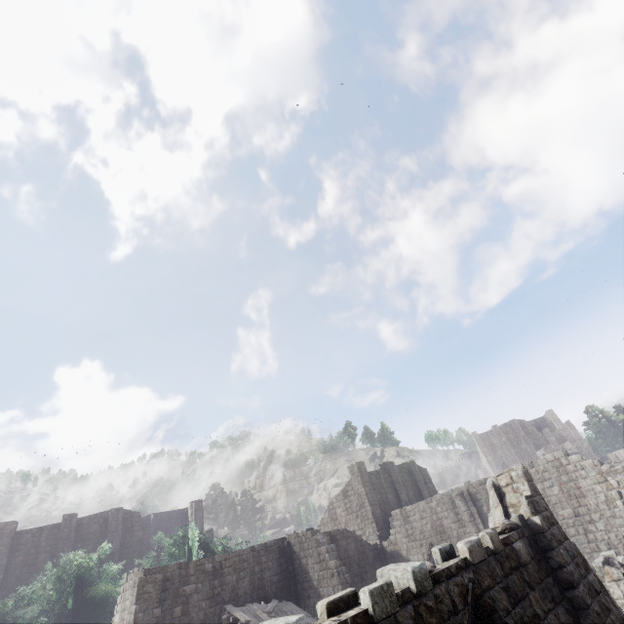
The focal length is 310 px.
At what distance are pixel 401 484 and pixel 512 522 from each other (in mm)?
29798

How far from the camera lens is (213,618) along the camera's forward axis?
18312mm

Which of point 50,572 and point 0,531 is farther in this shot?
point 0,531

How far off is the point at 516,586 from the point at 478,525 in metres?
19.7

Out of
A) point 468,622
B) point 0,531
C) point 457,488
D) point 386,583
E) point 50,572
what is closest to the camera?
point 386,583

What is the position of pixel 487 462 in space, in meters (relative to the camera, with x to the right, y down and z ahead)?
(42.32, 36.42, 75.44)

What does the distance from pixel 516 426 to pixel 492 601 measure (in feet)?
279

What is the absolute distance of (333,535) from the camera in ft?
85.1

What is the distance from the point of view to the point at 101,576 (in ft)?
84.1

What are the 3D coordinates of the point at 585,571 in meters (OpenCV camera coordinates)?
(6.93, 6.58, 7.91)

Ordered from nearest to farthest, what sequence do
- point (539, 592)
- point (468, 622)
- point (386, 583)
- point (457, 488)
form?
point (386, 583) → point (468, 622) → point (539, 592) → point (457, 488)

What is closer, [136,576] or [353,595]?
[353,595]

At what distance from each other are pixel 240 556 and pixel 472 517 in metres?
16.5

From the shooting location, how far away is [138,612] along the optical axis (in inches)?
645

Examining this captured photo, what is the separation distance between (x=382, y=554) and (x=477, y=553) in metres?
26.8

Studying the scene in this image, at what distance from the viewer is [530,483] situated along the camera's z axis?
9.12 meters

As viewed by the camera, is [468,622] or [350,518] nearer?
[468,622]

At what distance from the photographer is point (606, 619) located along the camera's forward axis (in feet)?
23.5

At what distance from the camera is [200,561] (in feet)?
64.3

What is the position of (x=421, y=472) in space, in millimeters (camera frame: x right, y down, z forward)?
(13458, 19679, 38281)

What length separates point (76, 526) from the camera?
3334 centimetres

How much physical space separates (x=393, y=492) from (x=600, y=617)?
2890 centimetres

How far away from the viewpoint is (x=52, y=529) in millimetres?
32375
